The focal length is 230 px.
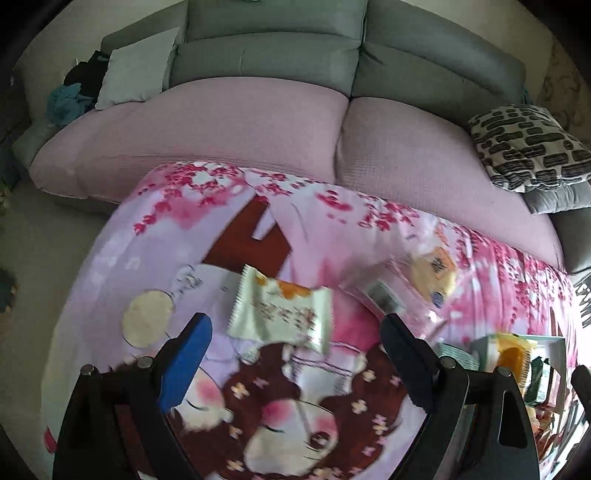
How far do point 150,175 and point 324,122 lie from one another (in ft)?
1.303

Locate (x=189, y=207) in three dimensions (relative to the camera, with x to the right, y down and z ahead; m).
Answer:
(-0.135, -0.059, 0.264)

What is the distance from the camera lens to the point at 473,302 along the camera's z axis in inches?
8.82

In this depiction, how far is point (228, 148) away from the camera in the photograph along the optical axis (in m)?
0.372

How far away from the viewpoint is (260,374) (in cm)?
17.8

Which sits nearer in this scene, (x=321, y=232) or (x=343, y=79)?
(x=321, y=232)

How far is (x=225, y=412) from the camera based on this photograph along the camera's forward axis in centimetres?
15.7

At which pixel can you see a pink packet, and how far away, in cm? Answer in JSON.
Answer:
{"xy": [384, 298], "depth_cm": 19.3}

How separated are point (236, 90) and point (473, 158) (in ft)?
2.244

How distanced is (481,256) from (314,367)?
29.9 centimetres

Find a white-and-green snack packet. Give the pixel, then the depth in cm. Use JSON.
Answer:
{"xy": [283, 314], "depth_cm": 18.8}

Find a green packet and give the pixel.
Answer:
(453, 355)

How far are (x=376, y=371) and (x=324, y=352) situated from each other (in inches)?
2.22

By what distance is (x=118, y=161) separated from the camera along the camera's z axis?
1.285ft

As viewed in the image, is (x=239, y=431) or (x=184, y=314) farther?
(x=184, y=314)

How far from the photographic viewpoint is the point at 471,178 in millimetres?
357

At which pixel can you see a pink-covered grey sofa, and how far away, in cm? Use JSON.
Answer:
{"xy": [259, 122], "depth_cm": 42.6}

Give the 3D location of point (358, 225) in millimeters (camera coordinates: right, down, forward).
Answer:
(80, -36, 274)

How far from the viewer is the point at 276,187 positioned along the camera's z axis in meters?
0.298

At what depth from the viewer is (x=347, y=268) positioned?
0.782 feet

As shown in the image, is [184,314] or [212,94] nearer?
[184,314]
